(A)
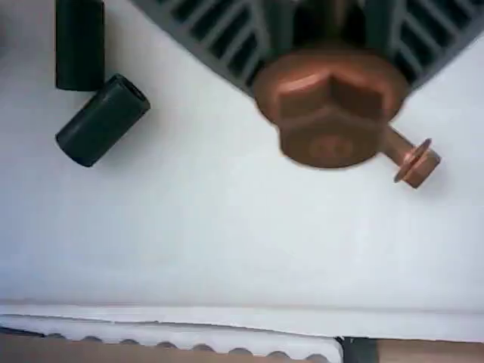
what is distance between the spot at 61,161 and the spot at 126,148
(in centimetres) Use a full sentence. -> The actual distance between the spot at 61,161 and the spot at 126,148 is close to 4.8 centimeters.
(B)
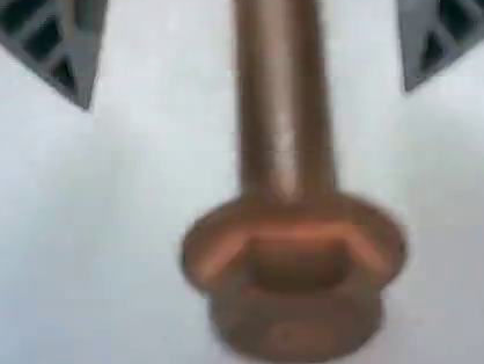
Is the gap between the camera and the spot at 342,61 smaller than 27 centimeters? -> Yep
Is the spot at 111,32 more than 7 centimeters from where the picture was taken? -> Yep
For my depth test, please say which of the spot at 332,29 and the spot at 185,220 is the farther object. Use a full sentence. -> Of the spot at 332,29 and the spot at 185,220, the camera is farther from the spot at 185,220.
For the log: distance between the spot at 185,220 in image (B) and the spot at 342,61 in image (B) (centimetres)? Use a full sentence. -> The vector from the spot at 185,220 in image (B) to the spot at 342,61 in image (B) has a length of 5.3 centimeters.
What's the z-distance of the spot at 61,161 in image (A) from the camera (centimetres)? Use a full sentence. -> From the lens, the spot at 61,161 in image (A) is about 25.8 centimeters away.
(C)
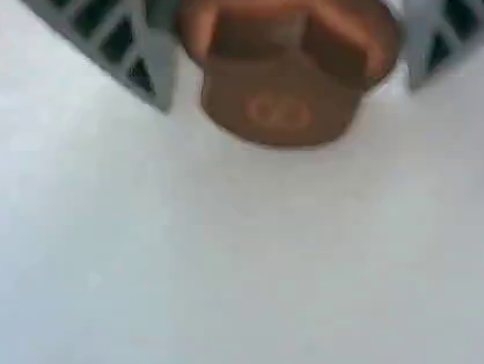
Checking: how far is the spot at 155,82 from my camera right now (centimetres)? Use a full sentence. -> Measured from the camera, the spot at 155,82 is 8.7 centimeters away.
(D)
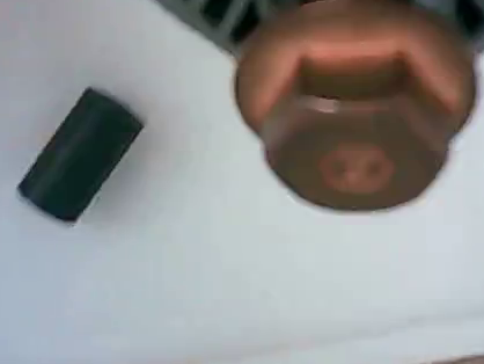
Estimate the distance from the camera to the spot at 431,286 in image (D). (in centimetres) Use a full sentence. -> The camera is separated from the spot at 431,286 in image (D) by 29.7 centimeters.
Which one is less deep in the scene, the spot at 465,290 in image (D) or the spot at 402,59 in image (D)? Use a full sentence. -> Checking the spot at 465,290 in image (D) against the spot at 402,59 in image (D), the one with less depth is the spot at 402,59 in image (D).
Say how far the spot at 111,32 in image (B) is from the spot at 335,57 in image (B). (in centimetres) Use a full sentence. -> Taking depth into account, the spot at 111,32 in image (B) and the spot at 335,57 in image (B) are 4.7 centimeters apart.
